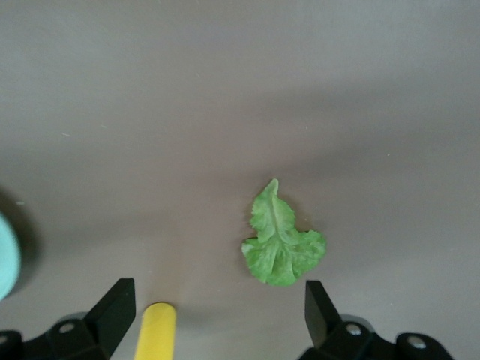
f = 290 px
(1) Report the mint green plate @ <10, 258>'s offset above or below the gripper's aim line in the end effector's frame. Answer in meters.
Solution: The up/down offset of the mint green plate @ <10, 258> from the tool axis, in the tool frame, is 0.057 m down.
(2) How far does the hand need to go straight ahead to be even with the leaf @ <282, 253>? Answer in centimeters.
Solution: The gripper's remaining advance to be level with the leaf @ <282, 253> is 25.3 cm.
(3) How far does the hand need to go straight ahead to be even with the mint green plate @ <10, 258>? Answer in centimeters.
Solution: The gripper's remaining advance to be level with the mint green plate @ <10, 258> is 18.8 cm.
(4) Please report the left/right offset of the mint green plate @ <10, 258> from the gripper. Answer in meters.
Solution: Relative to the jaws, the side-to-side position of the mint green plate @ <10, 258> is 0.272 m left.
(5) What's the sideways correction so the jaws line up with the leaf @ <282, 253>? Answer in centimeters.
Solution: Centering the tool tip on the leaf @ <282, 253> calls for a sideways translation of 7.2 cm right.
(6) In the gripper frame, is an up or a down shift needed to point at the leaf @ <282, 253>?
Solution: In gripper coordinates, pointing straight at the leaf @ <282, 253> requires the gripper to move down.
